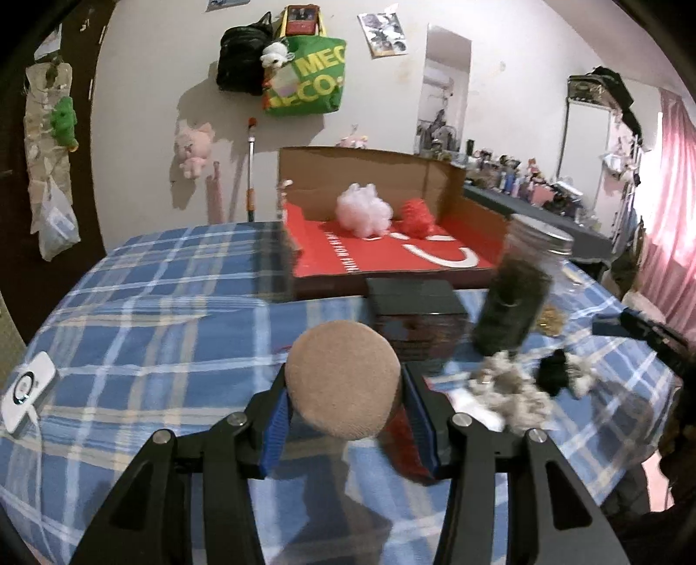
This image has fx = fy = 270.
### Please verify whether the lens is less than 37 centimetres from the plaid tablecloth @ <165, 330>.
yes

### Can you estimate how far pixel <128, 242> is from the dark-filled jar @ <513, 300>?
59.6 centimetres

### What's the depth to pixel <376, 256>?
36.3 centimetres

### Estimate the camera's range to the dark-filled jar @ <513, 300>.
18.8 centimetres

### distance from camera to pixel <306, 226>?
43.4 centimetres

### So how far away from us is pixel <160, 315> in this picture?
21.8 centimetres

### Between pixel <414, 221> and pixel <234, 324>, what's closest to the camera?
pixel <234, 324>

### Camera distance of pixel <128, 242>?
37.1 centimetres

